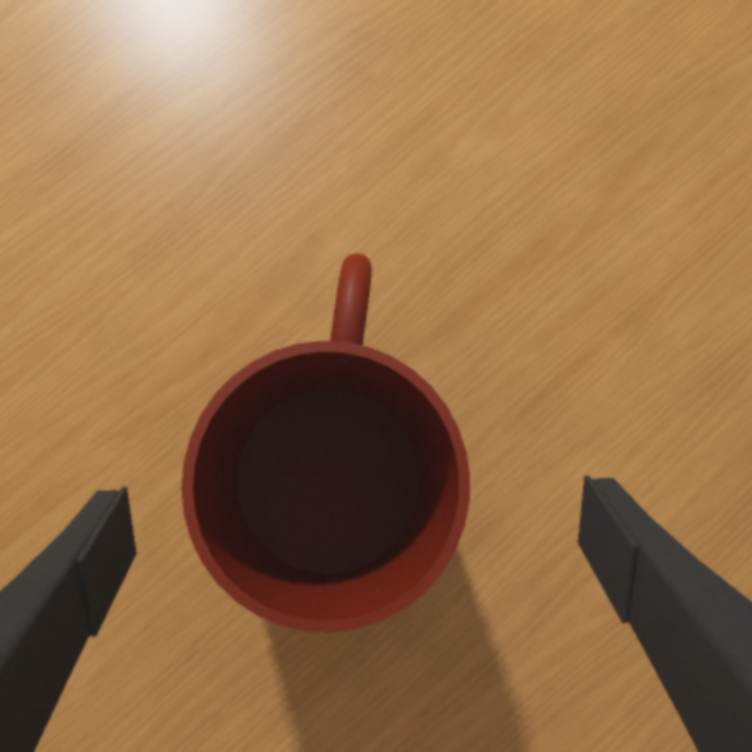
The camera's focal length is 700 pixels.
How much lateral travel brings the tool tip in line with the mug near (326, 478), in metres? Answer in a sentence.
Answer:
The left/right displacement of the mug near (326, 478) relative to the tool tip is 0.010 m to the left.
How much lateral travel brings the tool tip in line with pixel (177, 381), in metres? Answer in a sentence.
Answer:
The left/right displacement of pixel (177, 381) relative to the tool tip is 0.069 m to the left.
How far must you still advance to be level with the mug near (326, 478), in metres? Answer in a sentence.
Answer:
The mug near (326, 478) lies ahead of the gripper tips, along the gripper axis, by 0.115 m.
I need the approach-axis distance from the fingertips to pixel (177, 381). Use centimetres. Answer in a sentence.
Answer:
The remaining forward travel before the fingers are even with pixel (177, 381) is 13.5 cm.
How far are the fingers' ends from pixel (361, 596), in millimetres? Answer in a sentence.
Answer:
Measured at the fingertips, my distance to pixel (361, 596) is 72 mm.
